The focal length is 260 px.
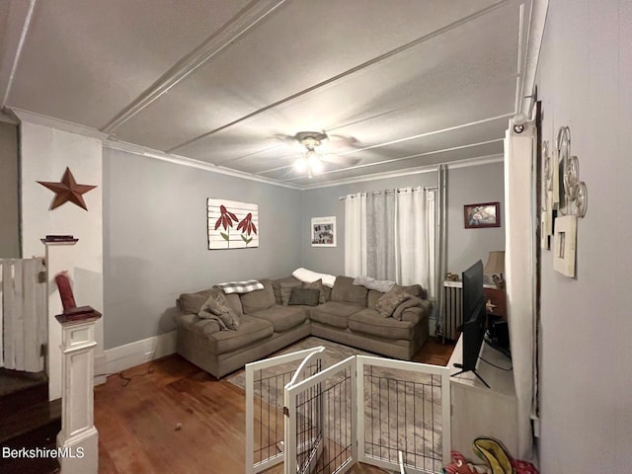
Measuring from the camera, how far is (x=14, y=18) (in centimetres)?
129

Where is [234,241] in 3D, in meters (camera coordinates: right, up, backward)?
(-1.30, -0.07, -4.14)

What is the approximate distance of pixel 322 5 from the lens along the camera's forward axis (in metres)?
1.21

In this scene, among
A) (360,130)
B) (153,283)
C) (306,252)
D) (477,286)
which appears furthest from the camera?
(306,252)

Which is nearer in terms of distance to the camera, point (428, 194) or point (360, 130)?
point (360, 130)

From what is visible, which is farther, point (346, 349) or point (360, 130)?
point (346, 349)

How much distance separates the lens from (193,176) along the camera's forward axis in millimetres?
3648

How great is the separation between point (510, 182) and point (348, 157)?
84.3 inches

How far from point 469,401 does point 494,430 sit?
18 centimetres

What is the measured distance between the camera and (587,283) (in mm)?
667

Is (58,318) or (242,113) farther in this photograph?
(242,113)

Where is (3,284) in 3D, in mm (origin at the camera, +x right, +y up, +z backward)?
(-2461, -377, -2043)

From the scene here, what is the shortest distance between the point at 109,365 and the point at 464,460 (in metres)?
3.41

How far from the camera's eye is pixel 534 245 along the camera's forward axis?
153 centimetres

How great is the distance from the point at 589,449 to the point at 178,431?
2.44 metres

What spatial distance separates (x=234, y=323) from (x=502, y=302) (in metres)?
2.80

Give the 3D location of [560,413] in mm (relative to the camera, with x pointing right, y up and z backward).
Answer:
(881, -636, -936)

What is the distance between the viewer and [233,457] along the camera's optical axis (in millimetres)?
1788

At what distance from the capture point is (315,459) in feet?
5.39

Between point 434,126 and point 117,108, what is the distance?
9.32ft

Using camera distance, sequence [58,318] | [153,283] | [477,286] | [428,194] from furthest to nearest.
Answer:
[428,194], [153,283], [477,286], [58,318]

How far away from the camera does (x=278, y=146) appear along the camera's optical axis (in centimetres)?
307

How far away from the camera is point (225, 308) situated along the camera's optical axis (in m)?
3.12
